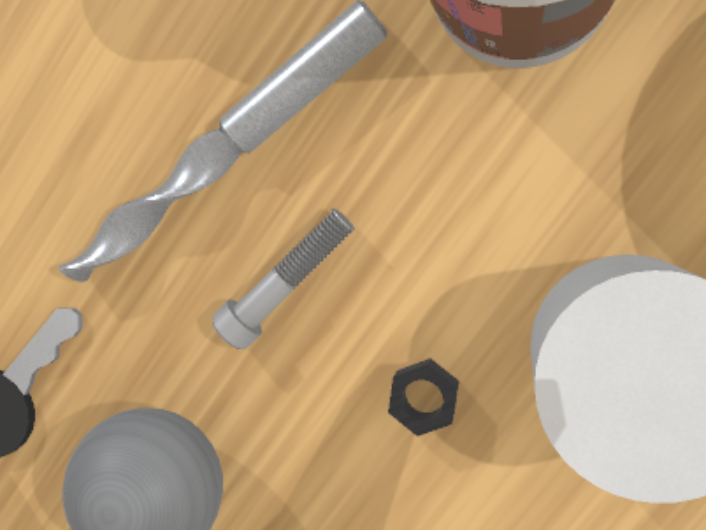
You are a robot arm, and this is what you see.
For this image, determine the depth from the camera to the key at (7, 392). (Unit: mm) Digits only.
242

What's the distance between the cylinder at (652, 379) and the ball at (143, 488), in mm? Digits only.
115

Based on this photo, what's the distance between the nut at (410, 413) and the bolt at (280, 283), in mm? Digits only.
46

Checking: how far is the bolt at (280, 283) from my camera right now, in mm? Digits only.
219

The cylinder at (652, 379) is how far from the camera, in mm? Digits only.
171

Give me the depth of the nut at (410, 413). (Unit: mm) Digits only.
219

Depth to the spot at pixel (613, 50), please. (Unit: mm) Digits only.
209

